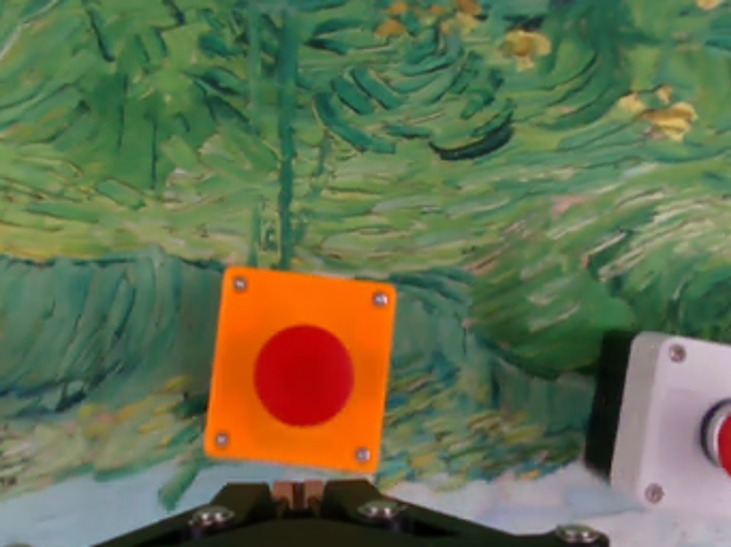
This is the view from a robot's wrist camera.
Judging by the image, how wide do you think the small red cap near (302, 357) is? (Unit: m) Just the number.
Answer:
0.039
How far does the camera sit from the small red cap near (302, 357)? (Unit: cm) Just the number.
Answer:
37.7
